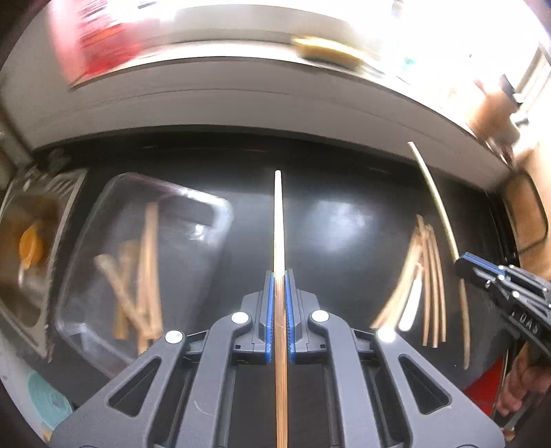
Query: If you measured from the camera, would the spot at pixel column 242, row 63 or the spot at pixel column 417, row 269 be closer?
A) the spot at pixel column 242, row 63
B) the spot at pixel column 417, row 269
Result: A)
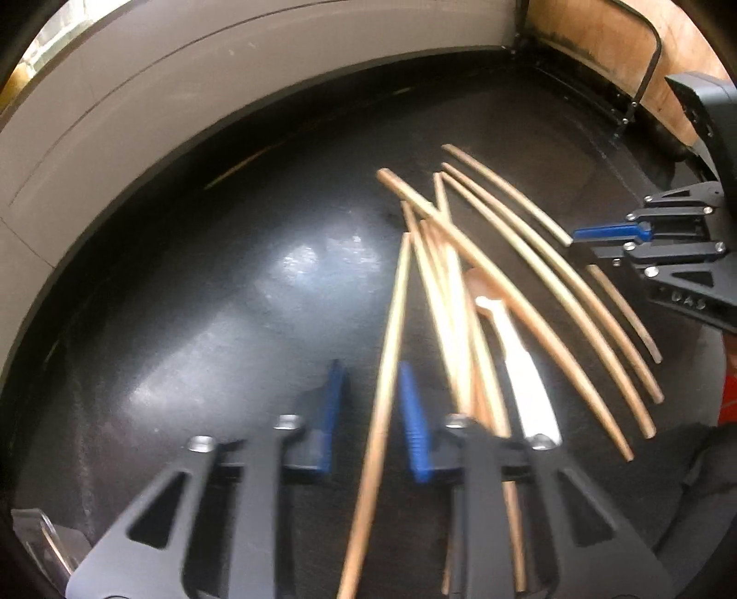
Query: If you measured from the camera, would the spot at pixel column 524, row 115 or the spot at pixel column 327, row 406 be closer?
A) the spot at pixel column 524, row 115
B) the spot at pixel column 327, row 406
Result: B)
